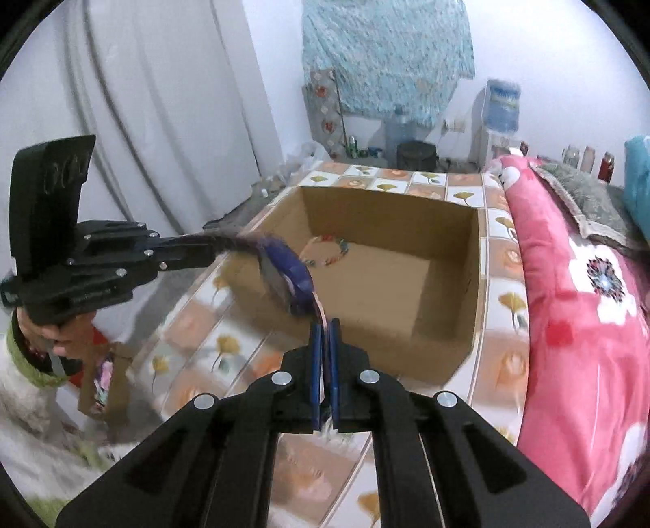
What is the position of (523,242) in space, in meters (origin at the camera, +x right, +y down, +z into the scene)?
(0.378, -0.049, 0.352)

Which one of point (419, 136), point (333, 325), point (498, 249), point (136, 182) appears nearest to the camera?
point (333, 325)

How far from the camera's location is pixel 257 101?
141.9cm

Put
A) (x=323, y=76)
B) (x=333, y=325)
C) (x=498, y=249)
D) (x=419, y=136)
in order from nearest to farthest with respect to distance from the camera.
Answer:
(x=333, y=325), (x=498, y=249), (x=323, y=76), (x=419, y=136)

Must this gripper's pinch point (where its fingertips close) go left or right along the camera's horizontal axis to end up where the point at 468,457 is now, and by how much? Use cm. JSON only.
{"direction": "right", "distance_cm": 3.7}

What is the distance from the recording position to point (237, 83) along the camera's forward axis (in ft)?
4.371

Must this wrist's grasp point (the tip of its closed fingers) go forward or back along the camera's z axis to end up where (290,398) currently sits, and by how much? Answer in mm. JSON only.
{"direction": "back", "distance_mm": 54}

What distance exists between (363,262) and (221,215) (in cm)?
145.6

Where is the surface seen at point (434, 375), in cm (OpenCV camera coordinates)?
(12.1, 11.5, 23.1)

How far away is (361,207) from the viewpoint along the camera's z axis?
1.292 ft

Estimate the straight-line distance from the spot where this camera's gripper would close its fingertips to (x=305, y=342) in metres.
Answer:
0.214

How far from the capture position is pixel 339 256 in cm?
43.6

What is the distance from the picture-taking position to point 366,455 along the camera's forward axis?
21.6 centimetres

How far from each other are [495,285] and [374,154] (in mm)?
1845

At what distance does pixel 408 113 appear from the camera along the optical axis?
1.562m

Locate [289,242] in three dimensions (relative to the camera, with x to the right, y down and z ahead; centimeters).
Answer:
(-5.5, -4.5, 42.6)

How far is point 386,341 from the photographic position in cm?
21.9

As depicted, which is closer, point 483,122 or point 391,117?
point 483,122

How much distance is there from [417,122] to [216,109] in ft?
4.750

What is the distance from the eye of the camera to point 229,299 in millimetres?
417

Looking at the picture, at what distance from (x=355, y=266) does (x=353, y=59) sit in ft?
6.176

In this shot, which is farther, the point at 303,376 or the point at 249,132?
the point at 249,132

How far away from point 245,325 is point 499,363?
1.204 feet

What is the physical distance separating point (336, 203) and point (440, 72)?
5.695ft

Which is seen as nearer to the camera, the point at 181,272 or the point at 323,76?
the point at 181,272

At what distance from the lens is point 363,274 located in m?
0.397

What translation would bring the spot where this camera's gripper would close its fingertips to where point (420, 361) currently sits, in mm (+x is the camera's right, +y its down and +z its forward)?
(96, 54, 91)
